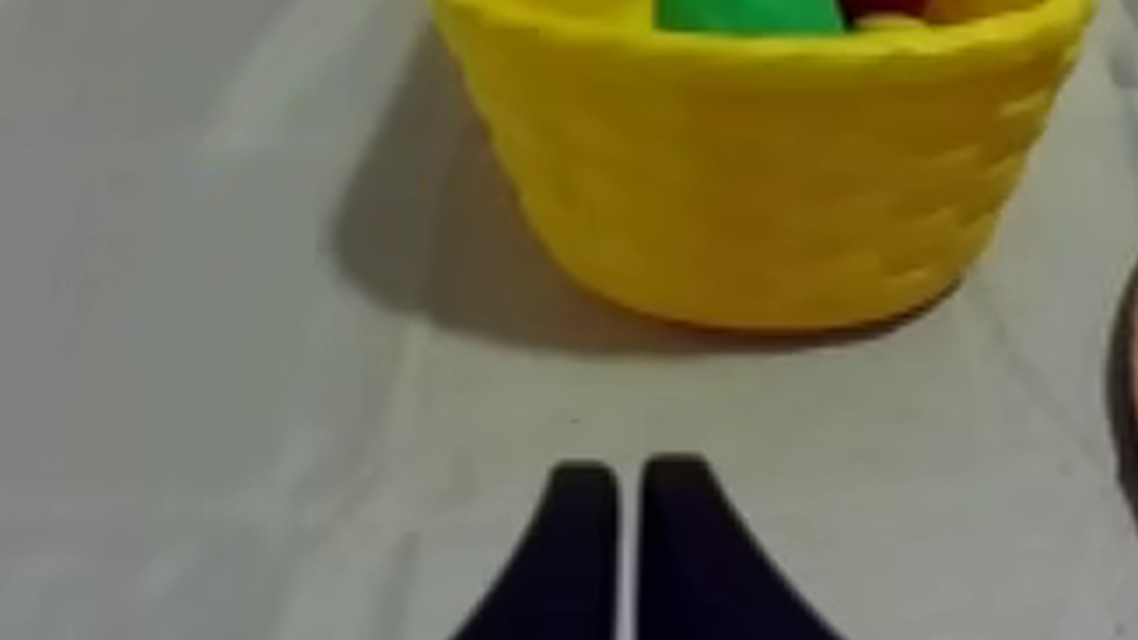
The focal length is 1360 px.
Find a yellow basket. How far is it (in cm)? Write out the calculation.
Pixel: (761, 176)
Endpoints: (442, 29), (1080, 29)
Size in the image = 1080 − 442 = 638 px
True size ≈ 16.8 cm
Distance = focal length × true size ÷ size in the image = 1360 × 16.8 ÷ 638 = 35.8 cm
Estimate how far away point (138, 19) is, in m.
0.623
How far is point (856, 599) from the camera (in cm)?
32.4
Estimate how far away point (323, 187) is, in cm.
49.6
